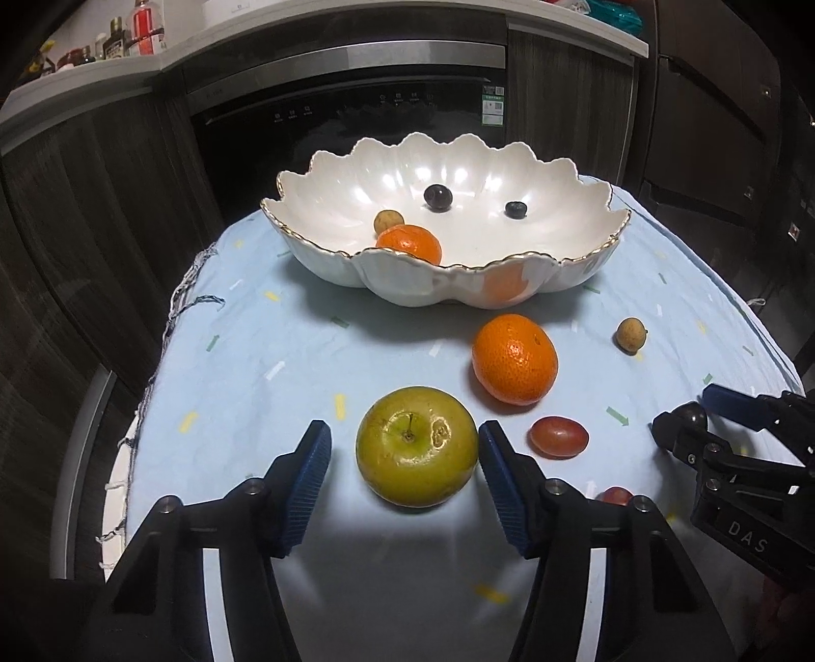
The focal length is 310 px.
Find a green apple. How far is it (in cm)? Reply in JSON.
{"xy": [417, 437], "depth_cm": 10.3}
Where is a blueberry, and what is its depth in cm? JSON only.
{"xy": [437, 194], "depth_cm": 27.1}
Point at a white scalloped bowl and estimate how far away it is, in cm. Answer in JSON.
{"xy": [471, 228], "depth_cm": 26.0}
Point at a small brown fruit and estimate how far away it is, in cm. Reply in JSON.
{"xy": [629, 336], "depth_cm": 15.9}
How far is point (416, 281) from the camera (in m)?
0.14
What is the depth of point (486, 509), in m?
0.12
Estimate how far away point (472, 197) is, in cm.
30.2
